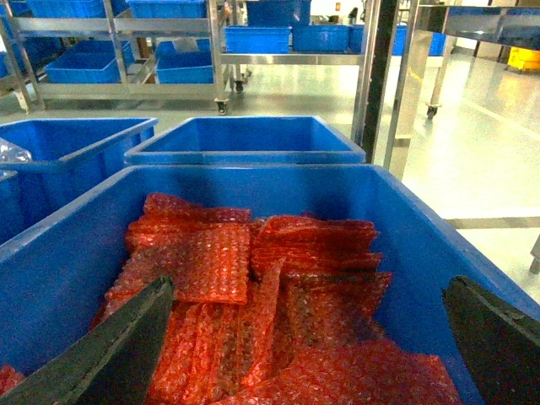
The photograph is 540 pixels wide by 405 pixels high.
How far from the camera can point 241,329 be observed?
28.6 cm

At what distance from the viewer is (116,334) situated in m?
0.07

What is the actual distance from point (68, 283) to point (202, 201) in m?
0.21

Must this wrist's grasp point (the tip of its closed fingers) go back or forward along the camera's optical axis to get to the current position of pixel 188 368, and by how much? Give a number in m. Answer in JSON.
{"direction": "forward", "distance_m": 0.140}

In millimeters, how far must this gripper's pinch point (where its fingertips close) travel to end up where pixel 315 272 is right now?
267

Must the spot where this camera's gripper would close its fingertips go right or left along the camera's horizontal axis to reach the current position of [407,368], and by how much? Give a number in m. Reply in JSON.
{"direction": "right", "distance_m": 0.077}

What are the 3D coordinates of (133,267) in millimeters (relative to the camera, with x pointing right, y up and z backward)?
(-150, -61, -355)

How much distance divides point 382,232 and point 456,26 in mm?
474

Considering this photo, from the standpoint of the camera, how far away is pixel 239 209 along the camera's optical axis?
1.434 feet

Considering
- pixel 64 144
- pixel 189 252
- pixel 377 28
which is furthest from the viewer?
pixel 64 144

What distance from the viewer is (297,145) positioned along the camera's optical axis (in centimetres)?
91.8

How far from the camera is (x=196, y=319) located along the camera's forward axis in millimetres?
289

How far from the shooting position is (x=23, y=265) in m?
0.24

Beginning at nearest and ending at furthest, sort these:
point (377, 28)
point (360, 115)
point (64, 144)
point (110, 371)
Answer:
point (110, 371) → point (377, 28) → point (360, 115) → point (64, 144)

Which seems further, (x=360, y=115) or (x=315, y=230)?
(x=360, y=115)

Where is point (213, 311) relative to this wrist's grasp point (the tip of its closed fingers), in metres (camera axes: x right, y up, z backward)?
(-0.065, -0.069, -0.200)

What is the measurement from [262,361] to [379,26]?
25.22 inches

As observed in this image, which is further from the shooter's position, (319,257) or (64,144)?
(64,144)

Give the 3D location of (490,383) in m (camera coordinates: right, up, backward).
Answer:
(0.053, -0.043, -0.083)

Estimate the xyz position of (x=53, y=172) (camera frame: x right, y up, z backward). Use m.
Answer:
(-0.315, 0.052, -0.474)

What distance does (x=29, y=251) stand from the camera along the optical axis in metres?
0.25

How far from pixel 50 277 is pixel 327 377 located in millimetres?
230

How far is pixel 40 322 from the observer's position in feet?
0.85

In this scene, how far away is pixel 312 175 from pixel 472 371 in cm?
38.3

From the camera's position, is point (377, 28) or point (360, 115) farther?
point (360, 115)

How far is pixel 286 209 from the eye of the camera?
0.48 meters

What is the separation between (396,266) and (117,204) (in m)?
0.32
